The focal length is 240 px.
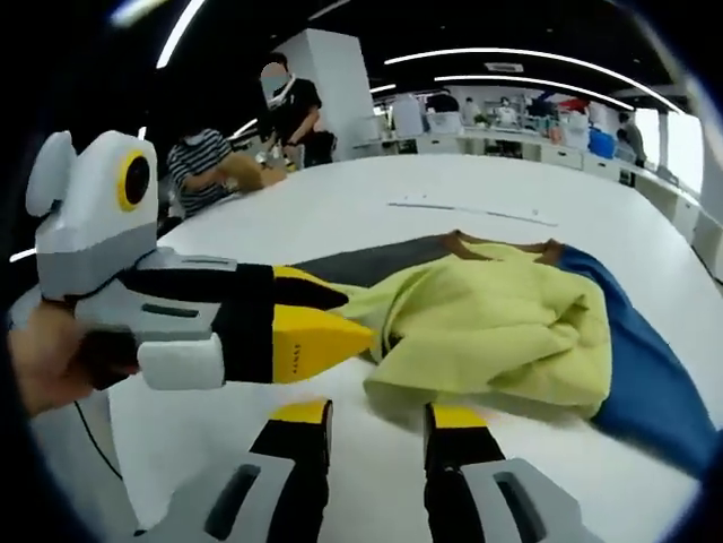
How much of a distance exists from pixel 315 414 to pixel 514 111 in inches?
243.60

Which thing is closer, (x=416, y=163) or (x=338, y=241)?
(x=338, y=241)

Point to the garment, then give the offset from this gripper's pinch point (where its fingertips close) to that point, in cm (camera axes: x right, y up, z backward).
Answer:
(497, 324), offset (5.5, 3.8, 1.3)

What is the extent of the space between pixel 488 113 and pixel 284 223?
6.021m

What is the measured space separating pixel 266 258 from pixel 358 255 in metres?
0.160

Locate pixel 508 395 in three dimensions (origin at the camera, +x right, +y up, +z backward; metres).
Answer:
(0.085, -0.066, -0.123)

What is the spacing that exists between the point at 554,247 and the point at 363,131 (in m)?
2.629

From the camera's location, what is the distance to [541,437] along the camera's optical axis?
0.094 metres

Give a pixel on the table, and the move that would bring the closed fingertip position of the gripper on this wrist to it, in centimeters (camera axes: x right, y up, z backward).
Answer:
[339, 209], offset (-7.8, 21.6, -32.6)

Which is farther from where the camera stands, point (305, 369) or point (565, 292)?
point (565, 292)

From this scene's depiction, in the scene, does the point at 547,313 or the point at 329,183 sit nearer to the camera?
the point at 547,313

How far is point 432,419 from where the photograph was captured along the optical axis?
0.086 metres

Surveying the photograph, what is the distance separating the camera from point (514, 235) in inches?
10.50

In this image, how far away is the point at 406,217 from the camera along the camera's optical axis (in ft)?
1.181

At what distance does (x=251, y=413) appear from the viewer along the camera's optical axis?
145mm

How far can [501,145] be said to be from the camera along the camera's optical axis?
11.383 ft

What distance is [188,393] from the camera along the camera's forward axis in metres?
0.162

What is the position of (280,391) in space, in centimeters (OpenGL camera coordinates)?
(-6.9, -7.5, -15.8)

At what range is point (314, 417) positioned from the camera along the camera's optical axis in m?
0.088
